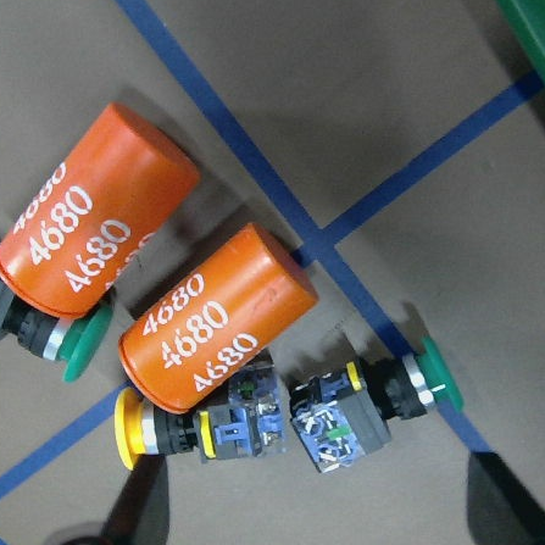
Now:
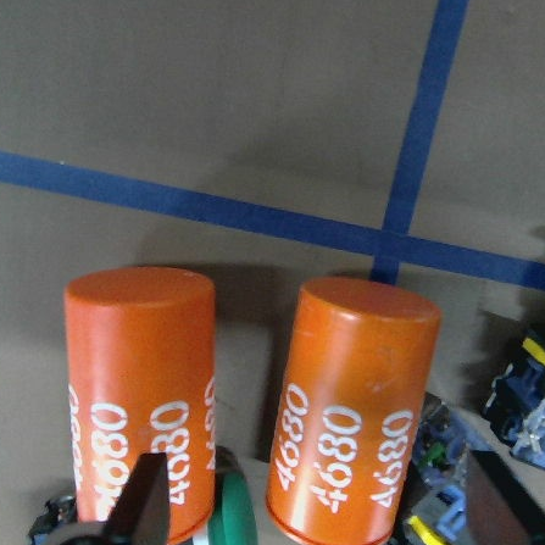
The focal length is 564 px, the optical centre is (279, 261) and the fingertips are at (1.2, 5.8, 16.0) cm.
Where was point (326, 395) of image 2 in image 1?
[217, 293]
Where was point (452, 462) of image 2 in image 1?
[254, 397]
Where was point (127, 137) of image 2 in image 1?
[217, 43]
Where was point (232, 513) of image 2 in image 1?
[91, 331]
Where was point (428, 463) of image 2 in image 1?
[237, 390]
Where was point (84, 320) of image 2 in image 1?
[111, 130]
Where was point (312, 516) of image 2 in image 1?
[149, 361]
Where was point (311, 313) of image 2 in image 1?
[246, 240]
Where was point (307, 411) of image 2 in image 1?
[197, 295]
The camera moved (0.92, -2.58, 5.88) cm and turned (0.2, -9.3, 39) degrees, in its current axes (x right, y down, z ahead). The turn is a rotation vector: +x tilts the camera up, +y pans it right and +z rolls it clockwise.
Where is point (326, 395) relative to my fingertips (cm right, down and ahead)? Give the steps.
Match in image 1: (217, 293)
Lens distortion: small
Without the rotation = (217, 293) rotated by (-0.2, 9.3, -39) degrees = (336, 297)
Parallax in y = 297 - 395 = -98 px
Pixels from centre = 297 - 261 = 36 px
Depth = (focal length * move down - pixels from centre * move ahead) / parallax = (564 * (-2.58) - 36 * 5.88) / (-98) = (-1455.12 - 211.68) / (-98) = -1666.8 / (-98) = 17.0 cm
Right of the camera = (x - centre x) * depth / focal length = (326 - 279) * 17.0 / 564 = 1.4 cm
Down from the camera = (y - centre y) * depth / focal length = (395 - 261) * 17.0 / 564 = 4.0 cm
From the fingertips = (right, down, depth) - fingertips = (1.4, 4.0, 17.0) - (1.2, 5.8, 16.0) = (0.2, -1.8, 1.0) cm
Between the fingers? maybe
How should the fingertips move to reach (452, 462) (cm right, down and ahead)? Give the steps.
Match in image 1: (254, 397)
Lens distortion: small
Without the rotation = (254, 397) rotated by (-0.2, 9.3, -39) degrees = (433, 356)
Parallax in y = 356 - 462 = -106 px
Pixels from centre = 356 - 261 = 95 px
Depth = (focal length * move down - pixels from centre * move ahead) / parallax = (564 * (-2.58) - 95 * 5.88) / (-106) = (-1455.12 - 558.6) / (-106) = -2013.72 / (-106) = 19.0 cm
Right of the camera = (x - centre x) * depth / focal length = (452 - 279) * 19.0 / 564 = 5.8 cm
Down from the camera = (y - centre y) * depth / focal length = (462 - 261) * 19.0 / 564 = 6.8 cm
From the fingertips = (right, down, depth) - fingertips = (5.8, 6.8, 19.0) - (1.2, 5.8, 16.0) = (4.6, 1.0, 3.0) cm
Between the fingers? no
